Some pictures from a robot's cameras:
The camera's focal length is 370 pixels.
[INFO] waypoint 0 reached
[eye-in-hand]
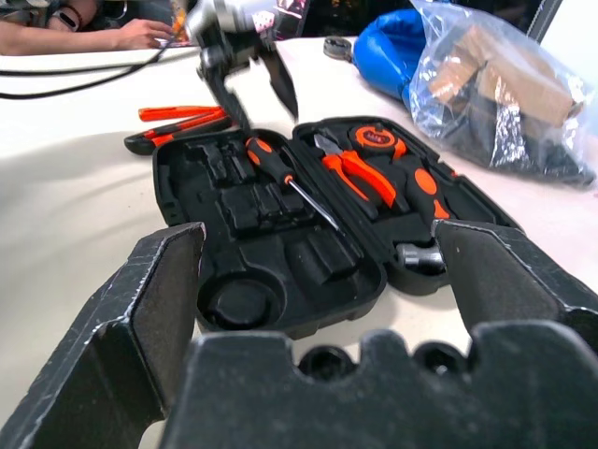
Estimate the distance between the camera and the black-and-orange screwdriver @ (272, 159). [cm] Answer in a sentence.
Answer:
It's 35.5 centimeters away.
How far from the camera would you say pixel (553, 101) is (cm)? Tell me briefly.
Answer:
42.9 centimeters or so.
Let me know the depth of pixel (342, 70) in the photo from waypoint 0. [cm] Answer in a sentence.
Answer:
That's 66.5 centimeters.
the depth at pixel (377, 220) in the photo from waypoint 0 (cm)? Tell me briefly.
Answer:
Close to 32.2 centimeters.
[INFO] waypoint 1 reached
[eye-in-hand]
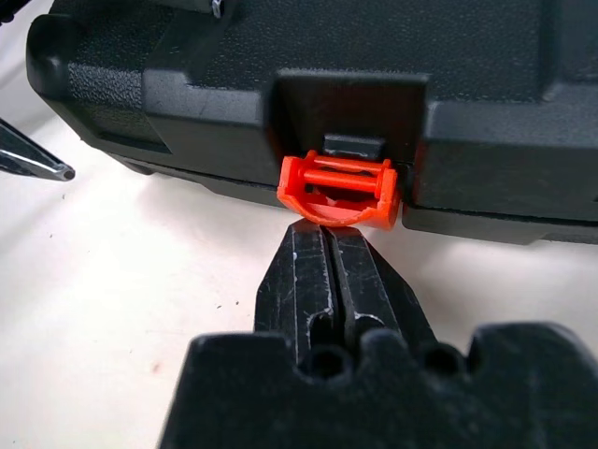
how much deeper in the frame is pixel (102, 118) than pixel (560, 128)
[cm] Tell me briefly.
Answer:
Roughly 5.0 centimeters farther from the camera.
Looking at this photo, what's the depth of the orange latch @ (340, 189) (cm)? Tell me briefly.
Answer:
Approximately 9.7 centimeters.
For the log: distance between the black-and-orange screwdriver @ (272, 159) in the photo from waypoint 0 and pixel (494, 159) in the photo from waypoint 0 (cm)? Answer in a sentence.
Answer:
I'd say 26.9 centimeters.
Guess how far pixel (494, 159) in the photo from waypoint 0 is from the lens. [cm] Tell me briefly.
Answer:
Around 43.1 centimeters.
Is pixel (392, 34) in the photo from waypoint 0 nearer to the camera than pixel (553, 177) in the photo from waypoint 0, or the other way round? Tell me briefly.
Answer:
Looks like pixel (553, 177) in the photo from waypoint 0.
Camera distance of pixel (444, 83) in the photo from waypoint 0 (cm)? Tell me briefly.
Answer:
Roughly 42.9 centimeters.
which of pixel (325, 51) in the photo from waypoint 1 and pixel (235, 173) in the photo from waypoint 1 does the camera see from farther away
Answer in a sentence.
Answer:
I think pixel (235, 173) in the photo from waypoint 1.
